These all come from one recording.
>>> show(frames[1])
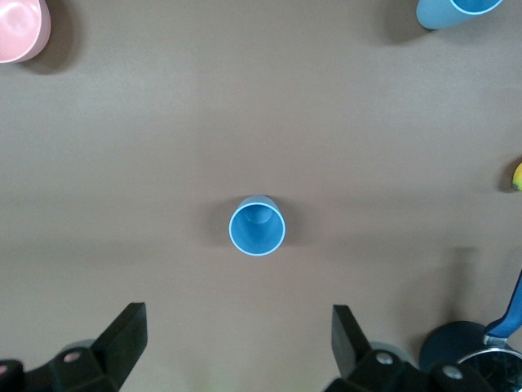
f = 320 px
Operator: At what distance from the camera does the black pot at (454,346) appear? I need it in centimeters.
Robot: 54.3
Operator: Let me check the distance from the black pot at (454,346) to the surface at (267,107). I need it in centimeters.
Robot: 51.8
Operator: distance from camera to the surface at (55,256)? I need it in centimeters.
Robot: 56.4
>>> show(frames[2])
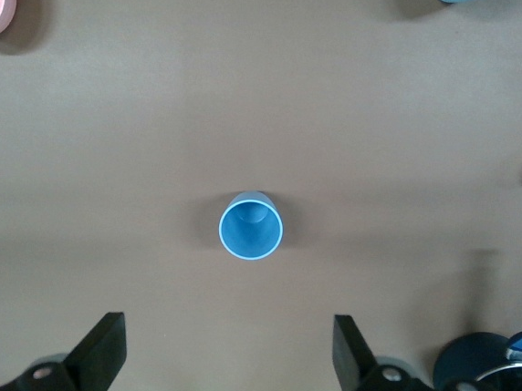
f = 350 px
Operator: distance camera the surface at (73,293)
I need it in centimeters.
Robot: 57.1
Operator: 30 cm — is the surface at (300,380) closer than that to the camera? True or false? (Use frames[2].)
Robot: false
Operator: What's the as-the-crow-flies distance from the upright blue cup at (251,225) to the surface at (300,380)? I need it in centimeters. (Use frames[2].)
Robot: 30.4
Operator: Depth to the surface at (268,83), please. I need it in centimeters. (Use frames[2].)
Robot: 49.3
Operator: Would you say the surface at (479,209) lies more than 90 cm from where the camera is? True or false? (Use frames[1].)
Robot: false
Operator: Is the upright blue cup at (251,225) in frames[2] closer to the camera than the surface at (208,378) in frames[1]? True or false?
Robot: true
